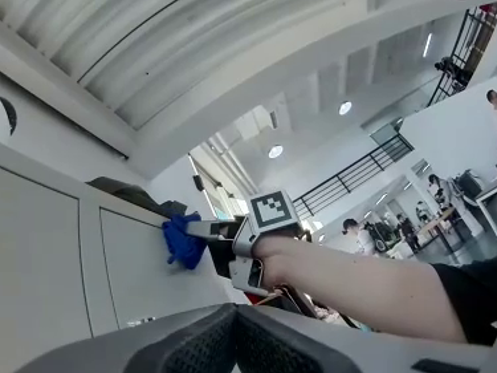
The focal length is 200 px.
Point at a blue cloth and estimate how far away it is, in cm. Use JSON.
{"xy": [183, 242], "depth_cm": 33.9}
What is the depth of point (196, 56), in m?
1.029
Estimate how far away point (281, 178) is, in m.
6.611
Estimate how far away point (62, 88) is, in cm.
70.7
